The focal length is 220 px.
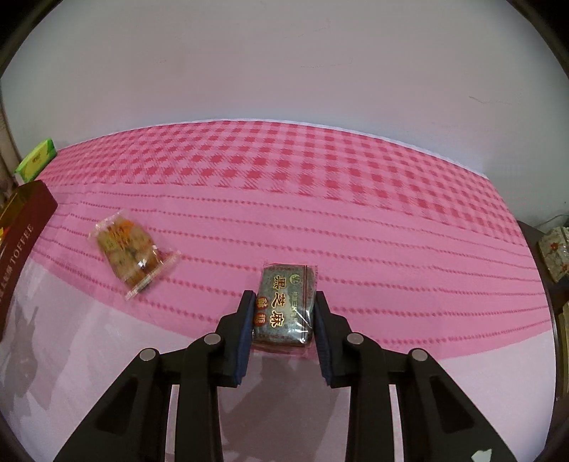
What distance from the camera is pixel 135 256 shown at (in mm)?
125

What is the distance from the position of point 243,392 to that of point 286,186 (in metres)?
0.166

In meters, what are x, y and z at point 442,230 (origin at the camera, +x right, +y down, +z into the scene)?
(0.156, -0.011, 0.174)

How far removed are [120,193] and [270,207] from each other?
17.2 centimetres

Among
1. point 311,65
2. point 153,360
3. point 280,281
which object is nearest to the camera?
point 153,360

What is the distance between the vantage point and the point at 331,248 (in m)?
0.156

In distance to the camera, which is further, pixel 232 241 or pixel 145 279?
pixel 232 241

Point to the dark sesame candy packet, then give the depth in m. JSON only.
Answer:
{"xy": [286, 307], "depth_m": 0.105}

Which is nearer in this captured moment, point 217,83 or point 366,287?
point 366,287

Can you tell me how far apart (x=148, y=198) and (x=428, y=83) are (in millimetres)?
386

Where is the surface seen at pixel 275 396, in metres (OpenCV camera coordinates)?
(-0.004, 0.083, 0.096)

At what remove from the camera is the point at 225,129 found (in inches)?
10.75

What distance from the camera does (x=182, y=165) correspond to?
0.708 feet

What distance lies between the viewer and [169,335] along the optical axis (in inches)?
4.41

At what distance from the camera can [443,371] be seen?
0.051 m

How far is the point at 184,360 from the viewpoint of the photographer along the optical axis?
6.3cm

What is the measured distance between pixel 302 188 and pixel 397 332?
142 millimetres

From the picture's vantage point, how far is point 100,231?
139mm
